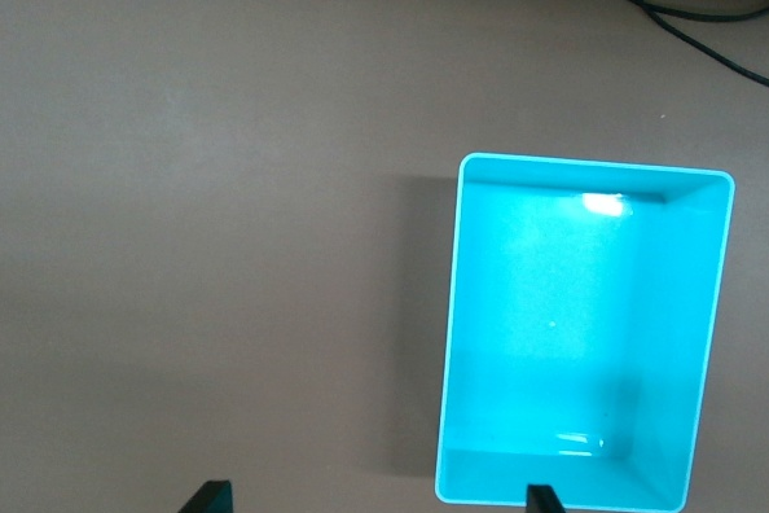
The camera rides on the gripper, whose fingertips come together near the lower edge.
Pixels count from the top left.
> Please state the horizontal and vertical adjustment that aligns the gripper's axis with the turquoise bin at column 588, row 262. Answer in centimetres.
You'd move 19.5 centimetres to the right and 7.0 centimetres up.
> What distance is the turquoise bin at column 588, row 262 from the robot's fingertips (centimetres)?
42.5 centimetres, roughly.
